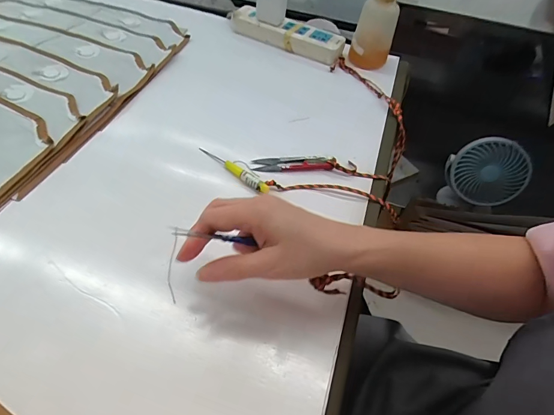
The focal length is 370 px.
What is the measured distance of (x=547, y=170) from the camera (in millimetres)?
1019

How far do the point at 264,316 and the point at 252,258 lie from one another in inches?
3.08

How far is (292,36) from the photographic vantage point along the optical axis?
0.609m

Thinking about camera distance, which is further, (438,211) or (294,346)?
(438,211)

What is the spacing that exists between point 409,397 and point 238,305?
0.229 metres

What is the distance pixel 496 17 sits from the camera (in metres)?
0.762

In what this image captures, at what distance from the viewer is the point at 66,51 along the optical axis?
1.838 ft

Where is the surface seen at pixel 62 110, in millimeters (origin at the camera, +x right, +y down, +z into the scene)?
(-266, -121, 463)

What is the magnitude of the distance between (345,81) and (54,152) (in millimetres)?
417

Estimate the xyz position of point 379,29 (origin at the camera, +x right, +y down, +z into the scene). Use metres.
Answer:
(0.168, -0.290, 0.610)

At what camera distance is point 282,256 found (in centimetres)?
26.8

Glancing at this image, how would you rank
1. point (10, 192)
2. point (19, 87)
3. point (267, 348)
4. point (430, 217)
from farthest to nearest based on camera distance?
point (430, 217) → point (19, 87) → point (10, 192) → point (267, 348)

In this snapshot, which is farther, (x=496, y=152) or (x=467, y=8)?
(x=496, y=152)

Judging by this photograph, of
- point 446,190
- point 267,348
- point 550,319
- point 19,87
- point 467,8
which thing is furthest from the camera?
point 446,190

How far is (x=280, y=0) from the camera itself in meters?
0.597

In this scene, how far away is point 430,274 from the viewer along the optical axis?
297 millimetres

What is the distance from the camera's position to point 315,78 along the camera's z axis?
0.601 m

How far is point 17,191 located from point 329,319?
342mm

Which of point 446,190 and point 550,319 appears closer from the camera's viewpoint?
point 550,319

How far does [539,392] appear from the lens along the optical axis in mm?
206

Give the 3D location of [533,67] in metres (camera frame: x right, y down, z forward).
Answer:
(1.130, -0.617, 1.648)

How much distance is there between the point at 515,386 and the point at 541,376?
16 mm

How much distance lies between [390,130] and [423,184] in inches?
24.58
